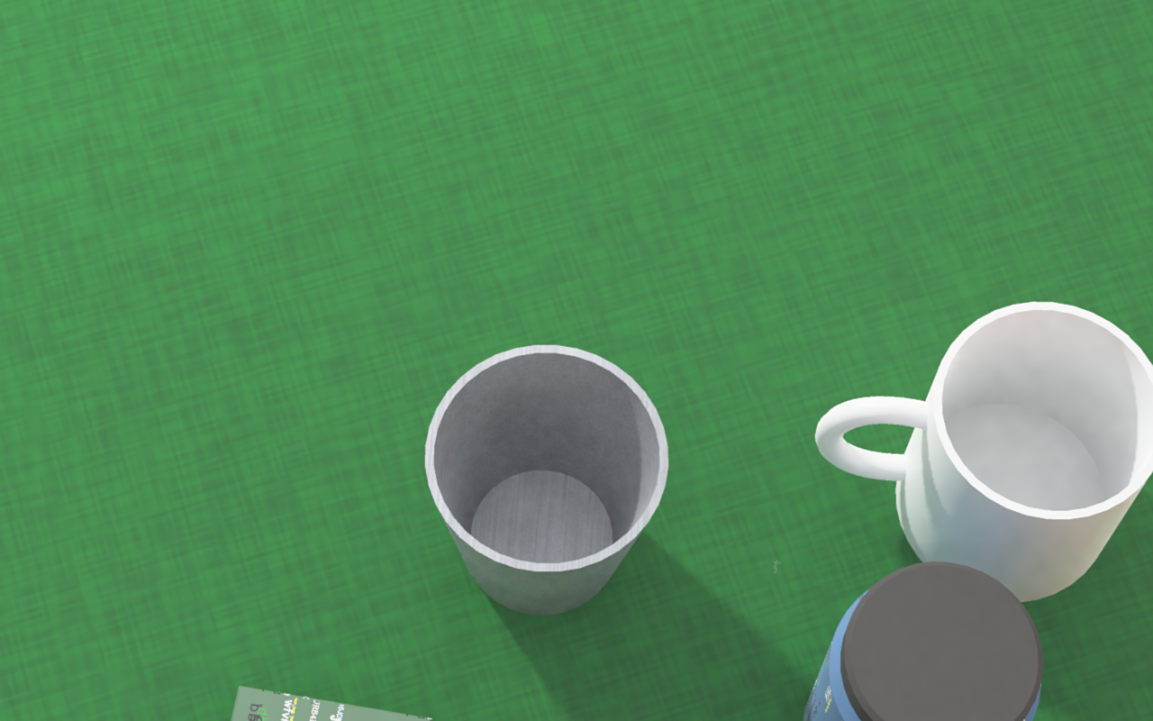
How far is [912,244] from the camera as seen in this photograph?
42.29 inches

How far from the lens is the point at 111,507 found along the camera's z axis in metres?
1.02

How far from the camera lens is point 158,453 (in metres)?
1.03

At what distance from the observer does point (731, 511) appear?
102.6 centimetres

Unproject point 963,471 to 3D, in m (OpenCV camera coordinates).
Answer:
(0.135, 0.039, 0.937)

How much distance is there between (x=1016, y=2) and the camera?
1.12 metres

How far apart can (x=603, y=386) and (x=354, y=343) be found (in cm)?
13.0

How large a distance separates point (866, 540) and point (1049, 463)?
3.08 inches

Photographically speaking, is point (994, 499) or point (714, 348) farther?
point (714, 348)

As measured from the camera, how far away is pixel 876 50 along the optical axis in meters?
1.11

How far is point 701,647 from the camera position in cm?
100.4

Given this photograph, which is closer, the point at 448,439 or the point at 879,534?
the point at 448,439

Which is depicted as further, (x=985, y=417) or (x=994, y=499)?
(x=985, y=417)

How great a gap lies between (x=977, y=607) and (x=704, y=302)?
0.21 m

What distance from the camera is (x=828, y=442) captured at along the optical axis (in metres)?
0.98

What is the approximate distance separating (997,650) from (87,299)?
0.39m

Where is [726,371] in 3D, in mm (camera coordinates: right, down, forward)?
(59, 4, 1049)
